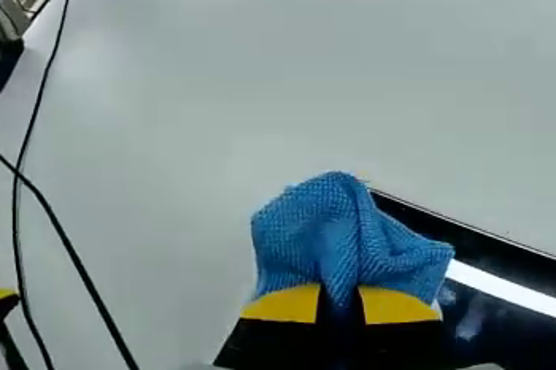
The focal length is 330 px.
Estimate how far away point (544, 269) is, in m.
0.115
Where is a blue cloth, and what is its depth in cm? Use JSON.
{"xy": [323, 234], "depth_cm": 11.1}
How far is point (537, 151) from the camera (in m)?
0.144
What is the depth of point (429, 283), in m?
0.108
